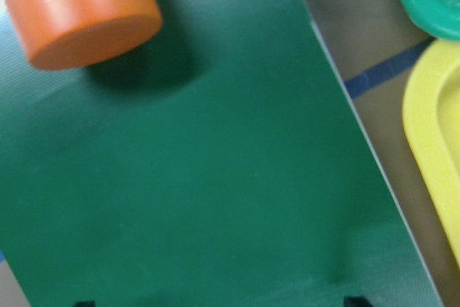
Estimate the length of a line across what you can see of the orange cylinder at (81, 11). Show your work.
Actual size ~ 4.3 cm
Edges: (9, 11), (158, 11)
Size in the image = 158 - 9 = 149 px
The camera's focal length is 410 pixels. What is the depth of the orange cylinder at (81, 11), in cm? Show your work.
Depth = focal length * actual size / size in the image = 410 * 4.3 / 149 = 11.8 cm
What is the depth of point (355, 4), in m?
0.201
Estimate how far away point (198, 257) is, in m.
0.158
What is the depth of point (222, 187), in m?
0.153
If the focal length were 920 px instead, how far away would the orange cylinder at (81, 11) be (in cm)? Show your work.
Depth = focal length * actual size / size in the image = 920 * 4.3 / 149 = 26.6 cm
